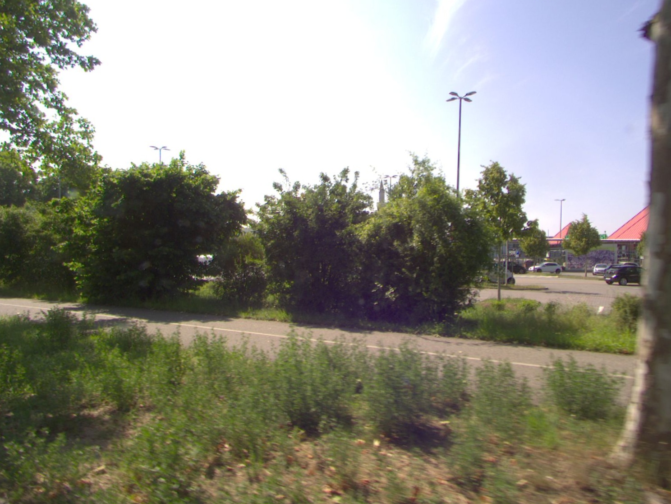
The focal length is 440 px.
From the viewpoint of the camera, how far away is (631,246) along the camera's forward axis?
68.0 m

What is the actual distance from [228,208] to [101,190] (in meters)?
4.52

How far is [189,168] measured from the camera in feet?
57.8

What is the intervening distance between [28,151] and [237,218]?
7129mm

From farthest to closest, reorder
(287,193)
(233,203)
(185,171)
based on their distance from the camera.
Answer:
1. (233,203)
2. (185,171)
3. (287,193)

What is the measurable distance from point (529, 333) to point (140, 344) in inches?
273

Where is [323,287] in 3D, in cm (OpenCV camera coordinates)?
(-34, 96, 1252)

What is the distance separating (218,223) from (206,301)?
331cm

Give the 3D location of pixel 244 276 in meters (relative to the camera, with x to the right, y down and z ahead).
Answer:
(-3.01, 0.79, 14.72)

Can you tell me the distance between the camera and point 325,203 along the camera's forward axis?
12.1 m

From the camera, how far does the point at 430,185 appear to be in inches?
477

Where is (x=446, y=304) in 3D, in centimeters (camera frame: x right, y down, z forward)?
(260, 118, 1028)

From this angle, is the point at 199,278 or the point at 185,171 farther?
the point at 199,278

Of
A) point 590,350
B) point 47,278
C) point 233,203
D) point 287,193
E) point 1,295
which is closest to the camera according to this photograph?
point 590,350

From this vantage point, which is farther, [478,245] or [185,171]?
[185,171]

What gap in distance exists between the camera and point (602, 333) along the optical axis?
863 cm

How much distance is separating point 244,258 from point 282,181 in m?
2.83

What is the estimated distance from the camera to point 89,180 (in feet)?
47.5

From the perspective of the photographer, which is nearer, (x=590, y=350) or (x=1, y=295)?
(x=590, y=350)

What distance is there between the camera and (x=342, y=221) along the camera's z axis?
40.6 feet

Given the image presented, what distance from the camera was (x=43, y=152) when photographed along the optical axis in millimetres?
14232

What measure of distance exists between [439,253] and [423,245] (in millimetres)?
824

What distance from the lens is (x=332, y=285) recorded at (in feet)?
41.9
